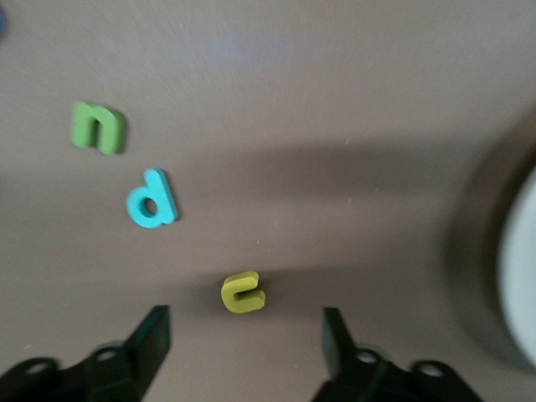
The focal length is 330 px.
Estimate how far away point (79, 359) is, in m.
0.22
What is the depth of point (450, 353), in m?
0.21
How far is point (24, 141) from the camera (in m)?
0.18
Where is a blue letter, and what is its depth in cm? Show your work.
Position in the image: (157, 190)
Opposite edges: (127, 207), (171, 192)
Span in pixels = sqrt((171 - 127)^2 + (207 - 192)^2) = 46 px
Actual span: about 2.6 cm
Distance = focal length * actual span / span in pixels = 330 * 2.6 / 46 = 18.7 cm
